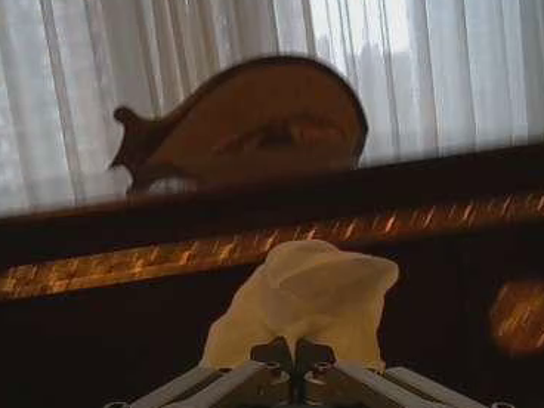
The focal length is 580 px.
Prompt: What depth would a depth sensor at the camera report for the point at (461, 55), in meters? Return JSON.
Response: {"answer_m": 2.12}

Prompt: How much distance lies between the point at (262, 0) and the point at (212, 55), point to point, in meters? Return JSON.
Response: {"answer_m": 0.25}

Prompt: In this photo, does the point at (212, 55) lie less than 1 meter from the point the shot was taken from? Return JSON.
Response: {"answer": false}

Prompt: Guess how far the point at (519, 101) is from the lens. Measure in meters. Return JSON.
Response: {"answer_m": 2.15}

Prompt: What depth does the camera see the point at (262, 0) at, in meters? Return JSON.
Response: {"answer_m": 2.00}

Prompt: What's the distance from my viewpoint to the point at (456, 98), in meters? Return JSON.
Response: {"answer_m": 2.14}

